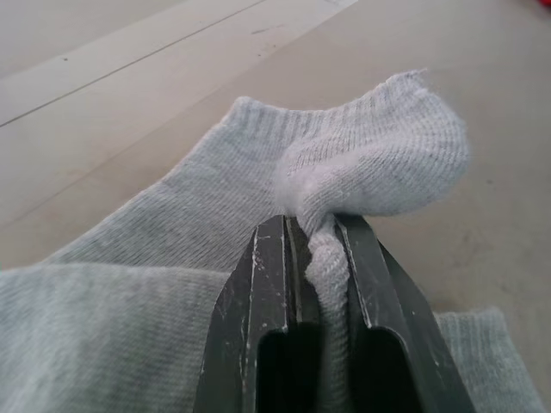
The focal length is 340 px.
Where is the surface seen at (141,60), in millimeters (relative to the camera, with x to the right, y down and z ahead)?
(-62, -66, 158)

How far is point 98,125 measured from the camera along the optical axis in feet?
0.434

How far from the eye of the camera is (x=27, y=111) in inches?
5.28

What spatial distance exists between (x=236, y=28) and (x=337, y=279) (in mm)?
161

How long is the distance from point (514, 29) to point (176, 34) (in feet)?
0.642

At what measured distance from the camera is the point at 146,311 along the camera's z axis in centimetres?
7.0

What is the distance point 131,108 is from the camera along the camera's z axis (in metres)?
0.139

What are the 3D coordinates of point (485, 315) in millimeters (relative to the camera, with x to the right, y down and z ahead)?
(59, 32, 93)

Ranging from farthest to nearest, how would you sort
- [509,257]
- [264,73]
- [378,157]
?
[264,73], [509,257], [378,157]

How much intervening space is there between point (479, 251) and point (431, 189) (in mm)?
53

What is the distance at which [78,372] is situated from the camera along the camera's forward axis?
6.0cm

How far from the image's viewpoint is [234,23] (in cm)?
18.3

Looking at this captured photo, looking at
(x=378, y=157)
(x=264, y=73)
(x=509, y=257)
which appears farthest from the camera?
(x=264, y=73)

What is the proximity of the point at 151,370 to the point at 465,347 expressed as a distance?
7.5cm

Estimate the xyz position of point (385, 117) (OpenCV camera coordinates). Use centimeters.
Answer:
(3.5, -2.6, 10.6)

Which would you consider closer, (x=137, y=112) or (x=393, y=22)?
(x=137, y=112)

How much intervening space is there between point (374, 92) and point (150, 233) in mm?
87

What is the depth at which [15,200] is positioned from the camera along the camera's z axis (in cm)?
10.9

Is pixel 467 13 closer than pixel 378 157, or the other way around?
pixel 378 157

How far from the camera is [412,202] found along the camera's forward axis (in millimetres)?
77

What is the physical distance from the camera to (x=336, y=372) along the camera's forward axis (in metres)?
0.061

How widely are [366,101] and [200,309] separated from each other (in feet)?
0.287

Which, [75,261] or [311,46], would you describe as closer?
[75,261]
